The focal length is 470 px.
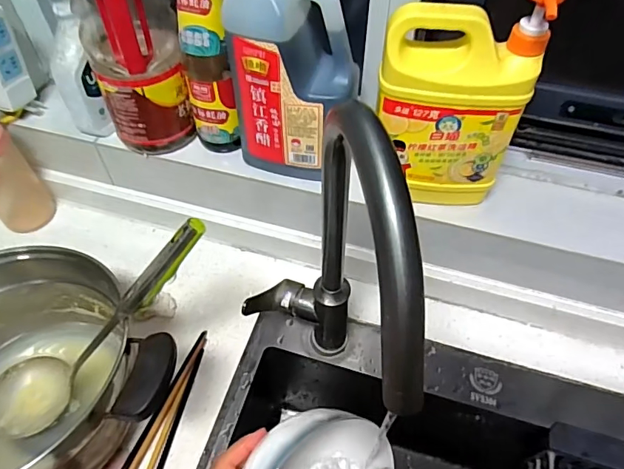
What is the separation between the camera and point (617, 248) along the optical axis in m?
0.557

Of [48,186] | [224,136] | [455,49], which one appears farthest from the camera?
[48,186]

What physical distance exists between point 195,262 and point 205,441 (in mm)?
239

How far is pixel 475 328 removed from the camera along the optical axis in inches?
24.42

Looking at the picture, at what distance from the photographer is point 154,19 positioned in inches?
19.81

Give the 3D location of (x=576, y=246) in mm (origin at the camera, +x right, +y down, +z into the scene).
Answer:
(313, 14, 566)

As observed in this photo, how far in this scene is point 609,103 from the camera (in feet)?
1.869

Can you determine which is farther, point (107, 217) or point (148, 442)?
point (107, 217)

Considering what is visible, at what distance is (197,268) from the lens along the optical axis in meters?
0.665

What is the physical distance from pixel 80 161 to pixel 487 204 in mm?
571

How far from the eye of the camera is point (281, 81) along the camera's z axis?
0.478 m

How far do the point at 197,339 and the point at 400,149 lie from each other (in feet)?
1.106

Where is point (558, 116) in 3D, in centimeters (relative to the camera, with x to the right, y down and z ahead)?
(30.8, -14.8, 59.2)

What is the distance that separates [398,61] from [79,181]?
0.502 m

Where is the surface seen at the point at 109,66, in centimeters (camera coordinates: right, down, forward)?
(-22.5, -18.7, 51.3)

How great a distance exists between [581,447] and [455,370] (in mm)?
148

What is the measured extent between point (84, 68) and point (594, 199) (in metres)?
0.640

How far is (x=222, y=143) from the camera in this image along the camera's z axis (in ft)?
1.958

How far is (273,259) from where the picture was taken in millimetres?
677

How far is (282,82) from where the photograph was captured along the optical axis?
0.479m

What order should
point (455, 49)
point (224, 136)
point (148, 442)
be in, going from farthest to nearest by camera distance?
point (224, 136) > point (148, 442) > point (455, 49)

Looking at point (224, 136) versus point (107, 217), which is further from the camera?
point (107, 217)

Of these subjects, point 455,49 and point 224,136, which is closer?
point 455,49
